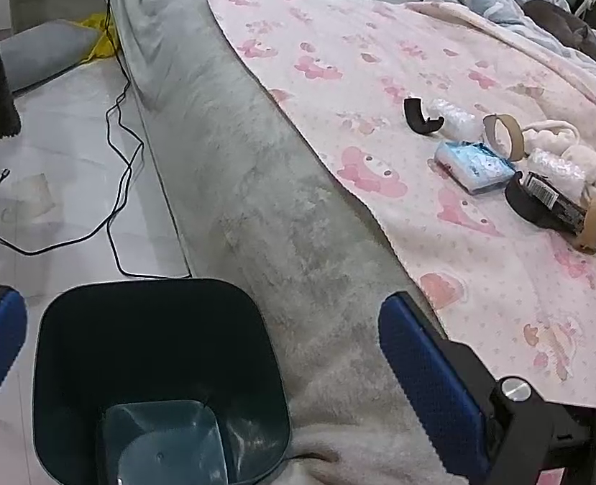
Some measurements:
Check which of pixel <333, 353> and pixel <326, 113> is farther from the camera.
The farther one is pixel <326, 113>.

I'd like the distance from the camera to pixel <270, 141>. Report lengths in cm.
Roughly 43.7 cm from the viewpoint.

Report the depth value at pixel <111, 131>. Report lengths in cm.
Roughly 106.4 cm from the viewpoint.

Pixel <474, 193> — depth? Report lengths in cm.
The camera is 37.1 cm from pixel <474, 193>.

Which has the lower depth value, pixel <96, 189> or pixel <53, 385>?
I'd say pixel <53, 385>.

Please estimate how far pixel <53, 385> lies from pixel <111, 131>. Report lengths in cm.
Somewhere around 85.9 cm.

